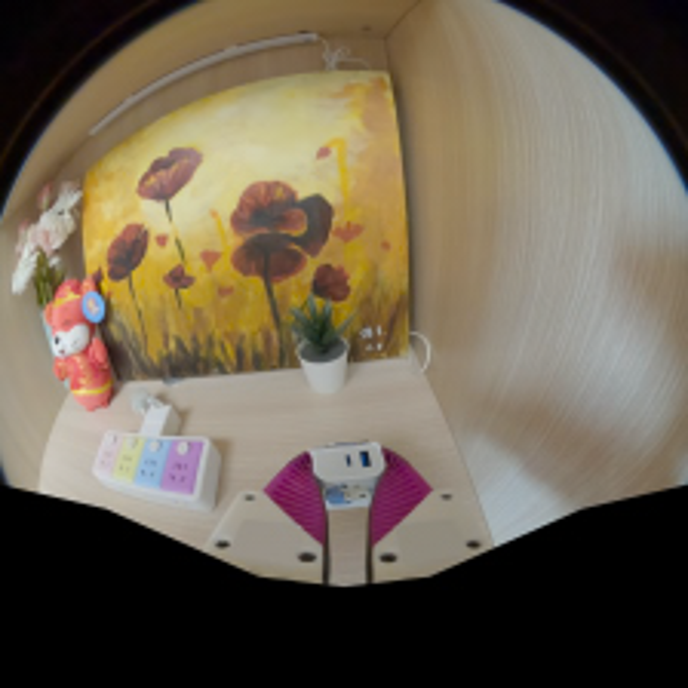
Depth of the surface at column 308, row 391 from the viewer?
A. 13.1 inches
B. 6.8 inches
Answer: A
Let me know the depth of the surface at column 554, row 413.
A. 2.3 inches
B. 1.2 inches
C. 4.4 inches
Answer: C
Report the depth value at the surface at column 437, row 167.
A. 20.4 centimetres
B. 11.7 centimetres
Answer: A
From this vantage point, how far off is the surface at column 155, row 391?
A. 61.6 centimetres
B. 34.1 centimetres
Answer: B
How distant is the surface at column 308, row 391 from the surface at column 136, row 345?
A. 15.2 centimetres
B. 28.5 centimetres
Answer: B
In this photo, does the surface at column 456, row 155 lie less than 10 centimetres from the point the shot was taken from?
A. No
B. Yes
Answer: A
